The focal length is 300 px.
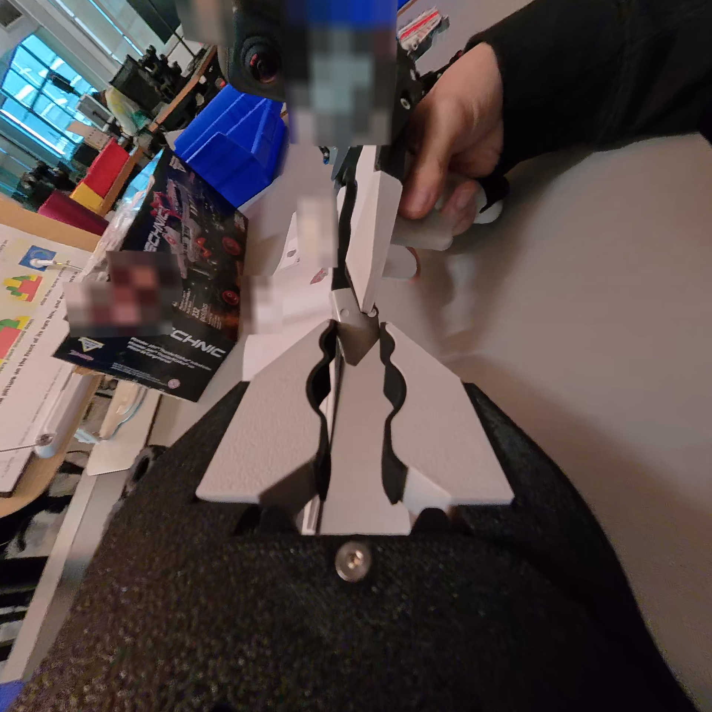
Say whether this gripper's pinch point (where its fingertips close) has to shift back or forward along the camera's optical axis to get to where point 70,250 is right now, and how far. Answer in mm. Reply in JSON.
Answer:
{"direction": "forward", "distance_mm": 226}

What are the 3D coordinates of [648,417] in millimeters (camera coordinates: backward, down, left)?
(-141, 29, -138)

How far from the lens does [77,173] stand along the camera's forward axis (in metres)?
4.63

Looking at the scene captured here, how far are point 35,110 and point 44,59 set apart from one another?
742 millimetres

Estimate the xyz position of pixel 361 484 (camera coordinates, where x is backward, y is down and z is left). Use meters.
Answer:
(-0.208, 0.090, -0.004)

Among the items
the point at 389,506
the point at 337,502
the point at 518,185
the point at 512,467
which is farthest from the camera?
the point at 518,185

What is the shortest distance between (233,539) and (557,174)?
0.954 ft

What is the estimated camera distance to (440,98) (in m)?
0.16

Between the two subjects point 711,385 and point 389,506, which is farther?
point 389,506

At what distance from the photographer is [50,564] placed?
41.3 centimetres

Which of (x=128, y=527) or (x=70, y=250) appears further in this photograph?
(x=70, y=250)

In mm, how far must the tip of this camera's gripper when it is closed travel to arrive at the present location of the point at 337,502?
133

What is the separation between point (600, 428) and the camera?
149mm

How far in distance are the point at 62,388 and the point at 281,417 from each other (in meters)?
0.38

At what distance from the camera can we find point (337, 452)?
22.9 cm

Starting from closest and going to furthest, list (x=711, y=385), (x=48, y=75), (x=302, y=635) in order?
1. (x=302, y=635)
2. (x=711, y=385)
3. (x=48, y=75)

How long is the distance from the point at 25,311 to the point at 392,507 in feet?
1.46

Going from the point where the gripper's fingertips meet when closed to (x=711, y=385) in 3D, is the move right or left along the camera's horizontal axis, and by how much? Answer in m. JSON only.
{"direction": "right", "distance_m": 0.159}

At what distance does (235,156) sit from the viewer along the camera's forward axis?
0.47 m

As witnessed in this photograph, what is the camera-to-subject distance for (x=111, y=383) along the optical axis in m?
1.18

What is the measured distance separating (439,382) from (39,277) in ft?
1.60

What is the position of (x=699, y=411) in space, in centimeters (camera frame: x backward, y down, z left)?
(-13.3, 2.5, -15.3)

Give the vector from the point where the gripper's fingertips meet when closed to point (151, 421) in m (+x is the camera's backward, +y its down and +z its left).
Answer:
(-0.261, 0.104, 0.282)

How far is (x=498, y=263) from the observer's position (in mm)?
218

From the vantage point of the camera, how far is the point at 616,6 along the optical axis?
161 mm

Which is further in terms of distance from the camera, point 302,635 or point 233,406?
point 233,406
